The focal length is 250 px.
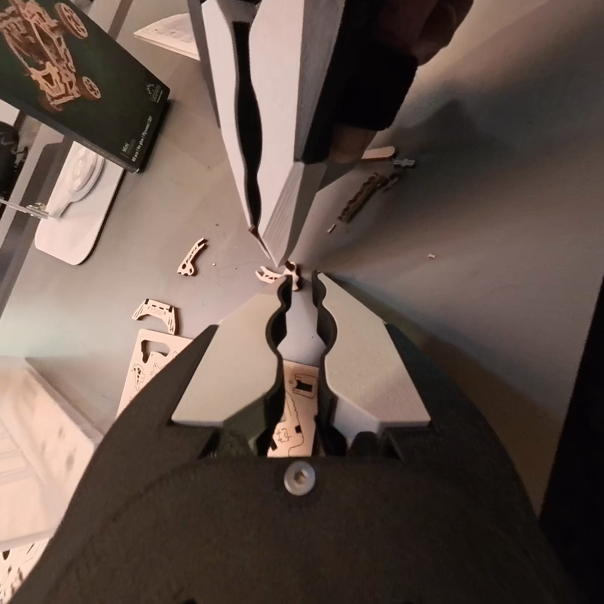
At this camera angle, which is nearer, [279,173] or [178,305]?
[279,173]

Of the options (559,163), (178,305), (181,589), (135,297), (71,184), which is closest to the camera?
(181,589)

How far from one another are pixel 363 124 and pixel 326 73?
3.0 cm

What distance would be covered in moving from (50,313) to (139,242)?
0.533ft

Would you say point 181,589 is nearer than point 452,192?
Yes

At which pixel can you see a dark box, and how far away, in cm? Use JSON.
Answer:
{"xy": [75, 75], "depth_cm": 21.5}

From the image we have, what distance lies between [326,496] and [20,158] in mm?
1957

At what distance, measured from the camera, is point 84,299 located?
269mm

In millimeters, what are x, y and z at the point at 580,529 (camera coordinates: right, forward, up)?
(98, 89, -80)

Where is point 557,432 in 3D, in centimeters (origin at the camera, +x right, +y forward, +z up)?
(9.7, 9.6, -4.9)

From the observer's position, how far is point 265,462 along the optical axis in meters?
0.052

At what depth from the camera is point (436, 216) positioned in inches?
5.18

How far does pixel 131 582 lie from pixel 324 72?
11.0 cm

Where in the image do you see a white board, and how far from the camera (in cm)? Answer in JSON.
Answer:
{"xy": [78, 232], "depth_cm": 29.9}

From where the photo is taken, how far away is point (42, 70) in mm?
202

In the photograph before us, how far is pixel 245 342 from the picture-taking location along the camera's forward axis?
0.284 ft

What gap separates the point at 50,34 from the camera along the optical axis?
20.1 centimetres

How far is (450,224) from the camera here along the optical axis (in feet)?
0.420

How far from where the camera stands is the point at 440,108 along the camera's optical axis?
0.142 metres
